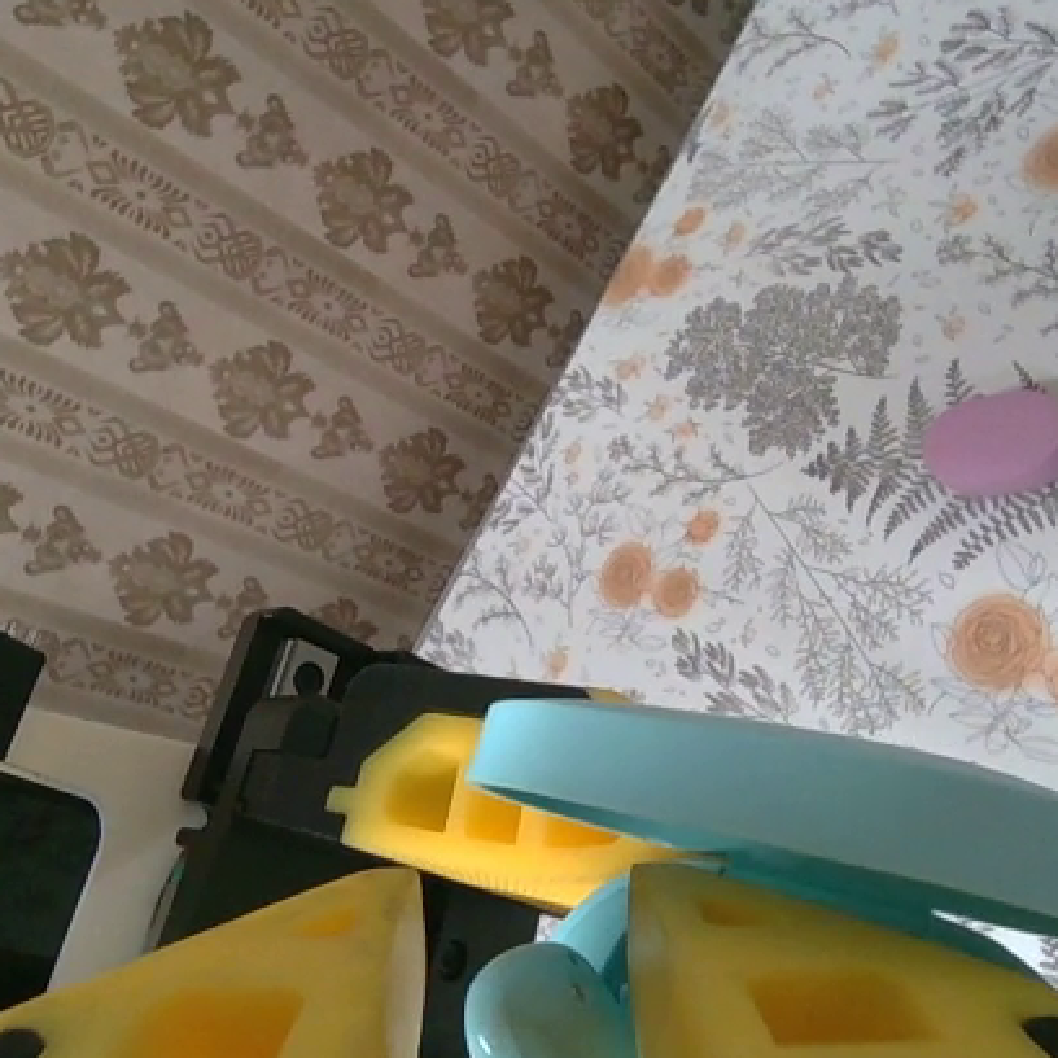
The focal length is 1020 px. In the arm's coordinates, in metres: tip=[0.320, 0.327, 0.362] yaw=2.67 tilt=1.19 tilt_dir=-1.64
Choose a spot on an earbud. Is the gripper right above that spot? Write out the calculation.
Earbud: at (558, 1046)
Spot straight below the gripper: right of the picture
Offset right in the picture ≈ -0.008 m
Offset up in the picture ≈ -0.009 m
Picture right, in the arm's axes = (cos(yaw), sin(yaw)) = (cos(2.67), sin(2.67)) = (-0.891, 0.454)
Picture up, in the arm's axes = (-sin(yaw), cos(yaw)) = (-0.454, -0.891)
Move = offset right × picture right + offset up × picture up = -0.008 × (-0.891, 0.454) + (-0.009) × (-0.454, -0.891) = (0.011, 0.004) m
Goal = tip + move = (0.320, 0.327) + (0.011, 0.004) = (0.331, 0.331) m
Distance to move = √(0.011² + 0.004²) = 0.012 m
Lined up (within 0.02 m)? 0.012 < 0.02, so yes
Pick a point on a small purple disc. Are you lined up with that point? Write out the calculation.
Small purple disc: at (997, 439)
Spot straight below the gripper: right of the picture
Offset right in the picture ≈ -0.021 m
Offset up in the picture ≈ 0.241 m
Picture right, in the arm's axes = (cos(yaw), sin(yaw)) = (cos(2.67), sin(2.67)) = (-0.891, 0.454)
Picture up, in the arm's axes = (-sin(yaw), cos(yaw)) = (-0.454, -0.891)
Move = offset right × picture right + offset up × picture up = -0.021 × (-0.891, 0.454) + 0.241 × (-0.454, -0.891) = (-0.091, -0.224) m
Goal = tip + move = (0.320, 0.327) + (-0.091, -0.224) = (0.229, 0.103) m
Distance to move = √((-0.091)² + (-0.224)²) = 0.242 m
Lined up (within 0.02 m)? 0.242 ≥ 0.02, so no
